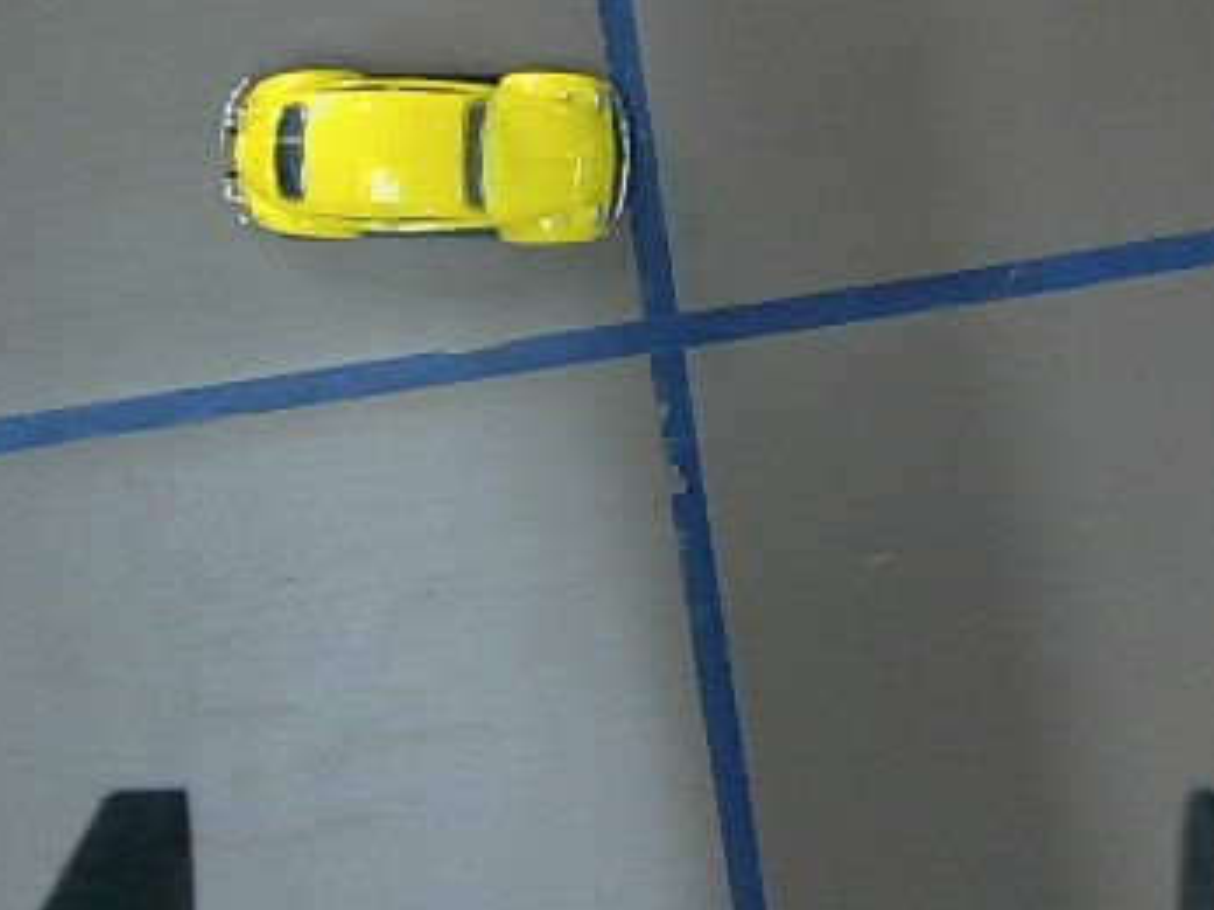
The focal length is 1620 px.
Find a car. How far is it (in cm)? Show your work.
Location: (334, 152)
Edge pixels: (225, 157), (627, 157)
Apparent size = 627 - 225 = 402 px
True size: about 11.1 cm
Depth = focal length * true size / apparent size = 1620 * 11.1 / 402 = 44.7 cm
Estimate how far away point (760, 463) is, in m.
0.467
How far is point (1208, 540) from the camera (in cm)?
46.5
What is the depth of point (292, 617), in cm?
47.2
